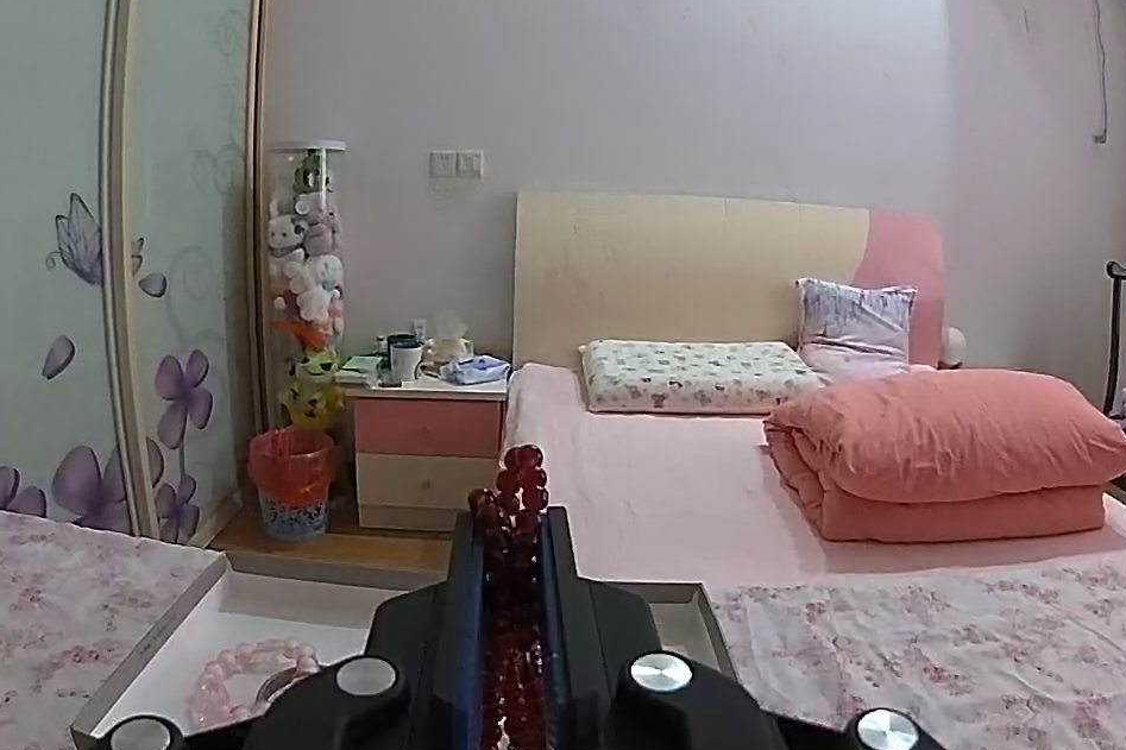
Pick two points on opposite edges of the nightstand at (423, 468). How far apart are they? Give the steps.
Actual size ≈ 47.9 cm
Opposite edges: (421, 530), (426, 377)
Size in the image = √((426 − 421)² + (530 − 377)²) = 153 px
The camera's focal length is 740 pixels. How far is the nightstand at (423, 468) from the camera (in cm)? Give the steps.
Distance from the camera = focal length × actual size ÷ size in the image = 740 × 47.9 ÷ 153 = 231.7 cm
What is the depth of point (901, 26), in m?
2.202
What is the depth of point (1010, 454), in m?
1.121
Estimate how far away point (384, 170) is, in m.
2.379
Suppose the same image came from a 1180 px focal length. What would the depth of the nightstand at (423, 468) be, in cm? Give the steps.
Distance from the camera = focal length × actual size ÷ size in the image = 1180 × 47.9 ÷ 153 = 369.4 cm
